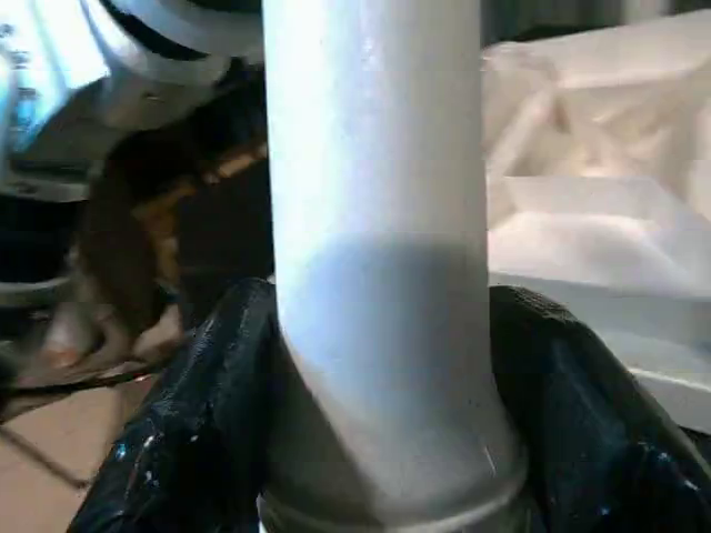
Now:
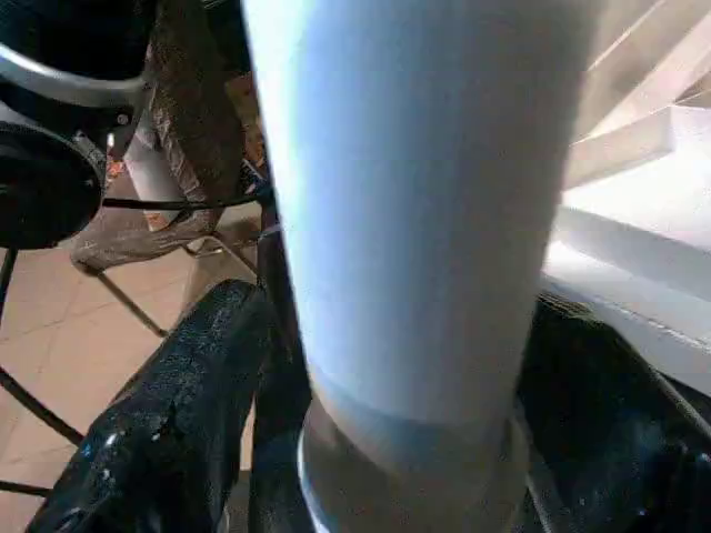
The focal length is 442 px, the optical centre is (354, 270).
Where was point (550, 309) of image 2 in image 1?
on the gripper
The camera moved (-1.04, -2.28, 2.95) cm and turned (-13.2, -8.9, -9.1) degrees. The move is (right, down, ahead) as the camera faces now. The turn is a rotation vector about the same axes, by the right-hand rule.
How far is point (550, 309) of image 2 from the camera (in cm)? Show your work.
Same point in image 1: it moves with the camera, so can't triangulate
Depth by eye ≈ 7.9 cm
